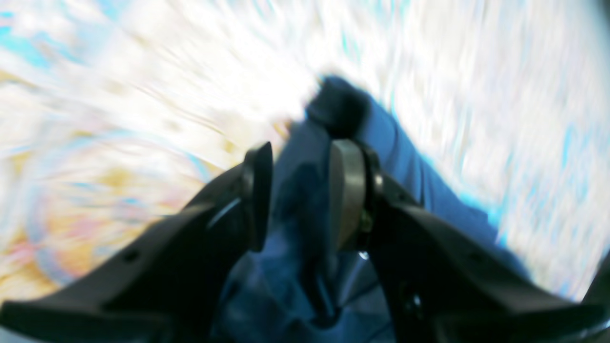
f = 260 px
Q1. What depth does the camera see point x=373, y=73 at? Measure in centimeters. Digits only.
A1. 22.2

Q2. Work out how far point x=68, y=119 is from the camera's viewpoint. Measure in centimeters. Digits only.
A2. 13.2

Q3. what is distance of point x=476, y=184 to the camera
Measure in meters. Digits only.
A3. 0.257

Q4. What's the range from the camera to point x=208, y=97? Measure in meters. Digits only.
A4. 0.163

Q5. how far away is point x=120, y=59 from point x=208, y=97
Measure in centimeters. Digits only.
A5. 5.0

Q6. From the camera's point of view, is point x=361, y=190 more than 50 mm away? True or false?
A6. True

